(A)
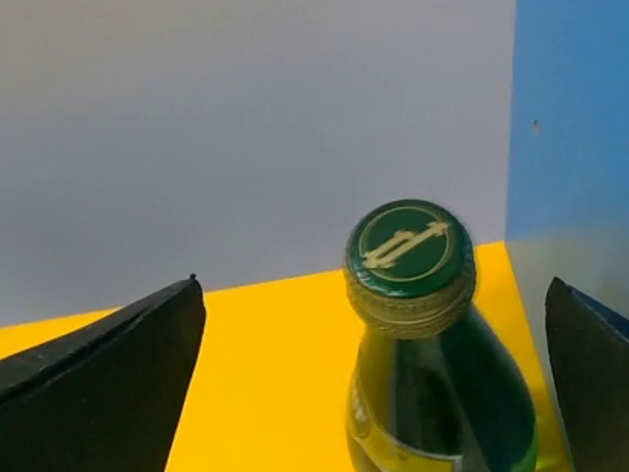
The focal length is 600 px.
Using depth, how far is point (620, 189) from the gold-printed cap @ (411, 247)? Approximately 60mm.
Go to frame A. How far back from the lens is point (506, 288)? Approximately 316mm.
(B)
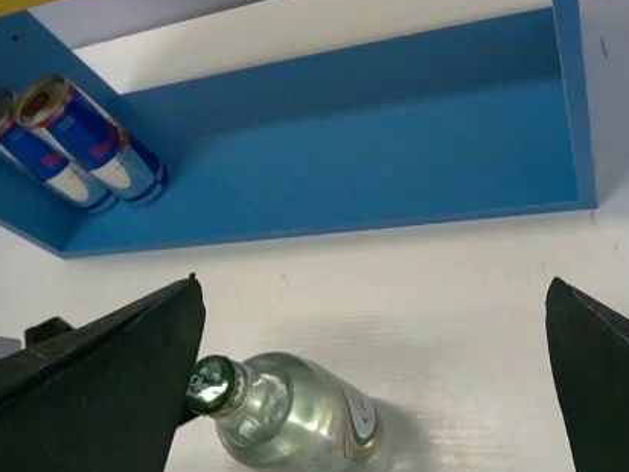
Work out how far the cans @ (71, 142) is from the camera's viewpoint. Approximately 517mm.
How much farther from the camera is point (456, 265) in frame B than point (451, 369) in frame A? 299mm.
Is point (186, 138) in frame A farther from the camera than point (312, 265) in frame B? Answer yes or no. No.
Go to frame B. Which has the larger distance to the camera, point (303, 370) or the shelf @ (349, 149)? The shelf @ (349, 149).
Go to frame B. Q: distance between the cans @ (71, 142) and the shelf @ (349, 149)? Approximately 229mm.
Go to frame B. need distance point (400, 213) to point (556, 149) Approximately 129mm.
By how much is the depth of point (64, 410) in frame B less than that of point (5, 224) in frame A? 401mm.
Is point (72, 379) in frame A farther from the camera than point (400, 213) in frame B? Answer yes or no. No.
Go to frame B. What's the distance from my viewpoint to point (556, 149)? Approximately 434mm.
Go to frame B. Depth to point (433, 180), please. Approximately 472mm.
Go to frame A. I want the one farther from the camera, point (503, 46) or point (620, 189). Point (503, 46).
